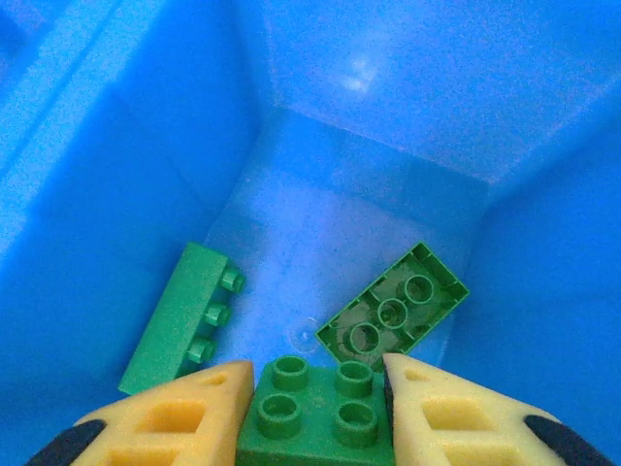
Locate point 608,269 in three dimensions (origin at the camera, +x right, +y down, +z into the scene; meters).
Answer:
(0.083, 0.010, 0.104)

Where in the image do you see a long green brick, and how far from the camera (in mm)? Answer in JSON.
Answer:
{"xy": [184, 320], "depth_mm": 153}

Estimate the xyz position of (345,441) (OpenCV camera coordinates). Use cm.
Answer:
(0.8, 4.0, 7.3)

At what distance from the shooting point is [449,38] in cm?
12.9

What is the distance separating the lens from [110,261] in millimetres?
119

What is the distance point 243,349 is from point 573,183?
0.492 feet

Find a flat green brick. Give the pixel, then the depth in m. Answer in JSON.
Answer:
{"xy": [393, 310], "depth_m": 0.176}

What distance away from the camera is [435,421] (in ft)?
0.23

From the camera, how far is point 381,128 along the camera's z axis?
0.19 meters

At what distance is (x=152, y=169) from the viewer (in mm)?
124

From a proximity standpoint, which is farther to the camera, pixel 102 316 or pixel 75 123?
pixel 102 316

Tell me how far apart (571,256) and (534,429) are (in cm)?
8.1

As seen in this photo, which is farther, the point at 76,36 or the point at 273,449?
the point at 76,36

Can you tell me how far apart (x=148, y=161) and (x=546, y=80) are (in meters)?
0.14

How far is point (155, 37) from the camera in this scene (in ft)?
0.34

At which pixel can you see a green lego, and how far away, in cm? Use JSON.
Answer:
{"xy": [315, 422], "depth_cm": 7.9}

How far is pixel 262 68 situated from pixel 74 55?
9.6cm

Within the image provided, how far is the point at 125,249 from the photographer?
0.409 feet

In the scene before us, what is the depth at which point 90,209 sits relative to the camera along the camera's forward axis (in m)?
0.10

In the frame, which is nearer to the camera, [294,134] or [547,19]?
[547,19]
